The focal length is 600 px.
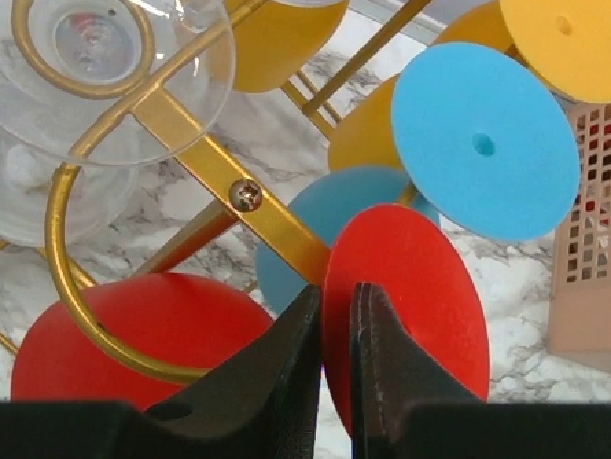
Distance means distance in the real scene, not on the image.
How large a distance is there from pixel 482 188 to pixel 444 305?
0.04m

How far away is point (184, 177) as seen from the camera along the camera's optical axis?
51.2cm

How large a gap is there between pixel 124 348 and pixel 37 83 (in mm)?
79

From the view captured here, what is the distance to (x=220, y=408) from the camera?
0.07 metres

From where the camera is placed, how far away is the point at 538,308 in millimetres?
660

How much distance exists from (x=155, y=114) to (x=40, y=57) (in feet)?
0.10

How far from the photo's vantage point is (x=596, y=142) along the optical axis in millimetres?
686

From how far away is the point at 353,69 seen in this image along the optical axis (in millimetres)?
467

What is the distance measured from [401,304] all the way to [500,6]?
12.8 centimetres

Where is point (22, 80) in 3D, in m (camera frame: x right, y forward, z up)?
(-0.066, 0.145, 0.035)

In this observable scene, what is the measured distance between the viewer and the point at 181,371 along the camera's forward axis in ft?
0.61

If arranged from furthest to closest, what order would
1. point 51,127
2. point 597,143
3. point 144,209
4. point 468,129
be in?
point 597,143
point 144,209
point 468,129
point 51,127

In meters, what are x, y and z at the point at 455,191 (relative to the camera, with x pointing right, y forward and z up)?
(0.048, 0.186, 0.012)

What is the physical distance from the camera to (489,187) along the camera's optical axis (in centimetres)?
19.1

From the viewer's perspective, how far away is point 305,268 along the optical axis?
0.17 meters

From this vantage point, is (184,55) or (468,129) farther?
(468,129)

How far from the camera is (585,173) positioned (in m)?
0.68

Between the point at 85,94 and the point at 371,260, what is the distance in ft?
0.27

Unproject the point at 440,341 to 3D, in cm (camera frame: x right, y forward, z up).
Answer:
(3.8, 16.6, -3.2)

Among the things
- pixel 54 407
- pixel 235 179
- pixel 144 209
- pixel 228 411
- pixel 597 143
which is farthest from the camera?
pixel 597 143

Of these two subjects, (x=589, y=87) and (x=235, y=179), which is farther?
(x=589, y=87)

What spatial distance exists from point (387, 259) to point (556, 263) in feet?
1.92

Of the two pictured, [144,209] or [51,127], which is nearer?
[51,127]
